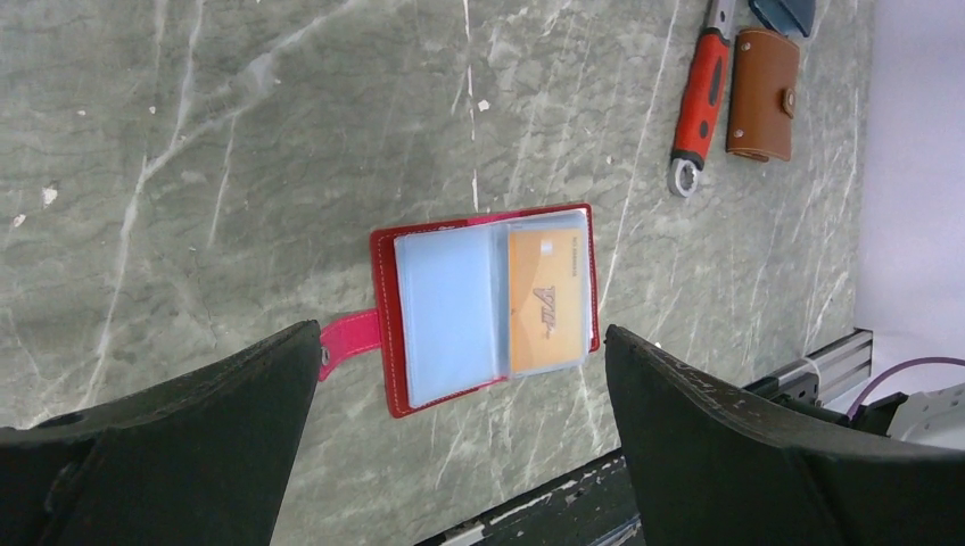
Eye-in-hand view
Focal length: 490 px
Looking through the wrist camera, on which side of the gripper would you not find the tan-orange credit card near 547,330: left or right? left
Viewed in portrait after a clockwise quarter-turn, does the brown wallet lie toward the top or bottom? bottom
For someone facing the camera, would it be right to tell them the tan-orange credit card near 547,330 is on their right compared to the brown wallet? yes
